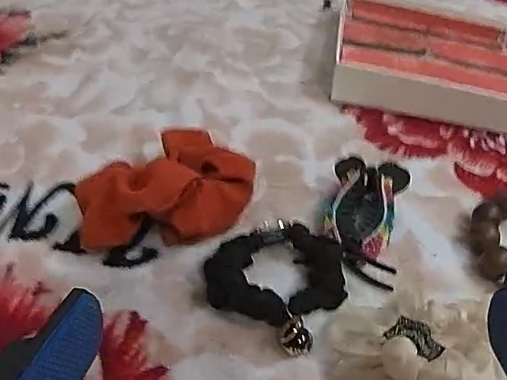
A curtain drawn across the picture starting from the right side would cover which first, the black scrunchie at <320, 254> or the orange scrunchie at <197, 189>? The black scrunchie.
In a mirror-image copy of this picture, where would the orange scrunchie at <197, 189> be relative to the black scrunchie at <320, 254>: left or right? Right.
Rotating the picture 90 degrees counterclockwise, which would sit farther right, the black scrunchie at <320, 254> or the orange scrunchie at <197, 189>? The black scrunchie.
